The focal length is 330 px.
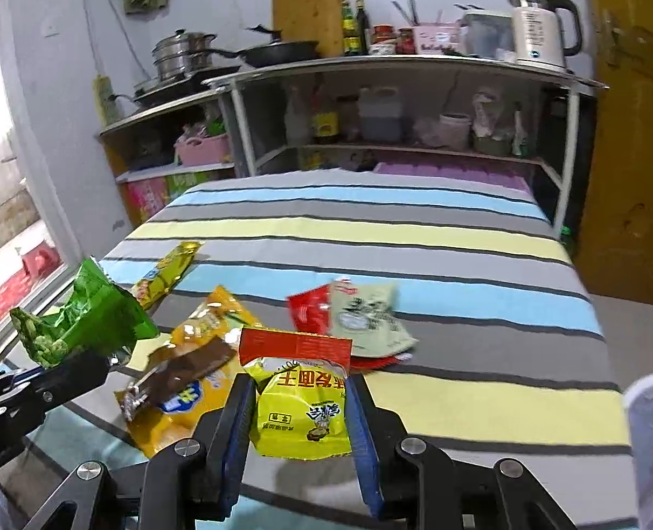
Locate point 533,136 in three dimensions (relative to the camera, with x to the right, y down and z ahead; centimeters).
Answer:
(78.7, -50.6, 100.8)

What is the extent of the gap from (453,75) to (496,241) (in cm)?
108.8

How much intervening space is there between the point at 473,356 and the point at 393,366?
0.06m

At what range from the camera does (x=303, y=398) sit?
10.9cm

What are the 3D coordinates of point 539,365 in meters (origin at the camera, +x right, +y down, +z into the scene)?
(0.154, 0.066, 0.193)

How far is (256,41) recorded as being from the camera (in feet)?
3.98

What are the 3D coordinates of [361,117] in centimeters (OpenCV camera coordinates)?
(13.9, -55.2, 114.6)

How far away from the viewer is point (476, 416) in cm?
17.1

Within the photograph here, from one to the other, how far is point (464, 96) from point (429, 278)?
1.16 meters

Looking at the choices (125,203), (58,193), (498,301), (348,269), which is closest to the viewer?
(498,301)

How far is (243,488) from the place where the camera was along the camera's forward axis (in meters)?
0.15

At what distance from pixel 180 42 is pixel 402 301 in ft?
4.30

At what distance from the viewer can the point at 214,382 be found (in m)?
0.21

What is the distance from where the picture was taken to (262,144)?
1.15m

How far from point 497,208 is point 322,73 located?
39.76 inches

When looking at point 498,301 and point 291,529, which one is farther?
point 498,301

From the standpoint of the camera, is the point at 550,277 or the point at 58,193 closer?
the point at 550,277

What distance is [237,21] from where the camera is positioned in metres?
1.18

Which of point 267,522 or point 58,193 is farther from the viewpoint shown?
point 58,193

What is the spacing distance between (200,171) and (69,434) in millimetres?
1091

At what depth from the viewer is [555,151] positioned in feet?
2.97

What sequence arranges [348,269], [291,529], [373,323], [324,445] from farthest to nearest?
[348,269], [373,323], [291,529], [324,445]

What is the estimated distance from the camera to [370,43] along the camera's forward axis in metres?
1.05
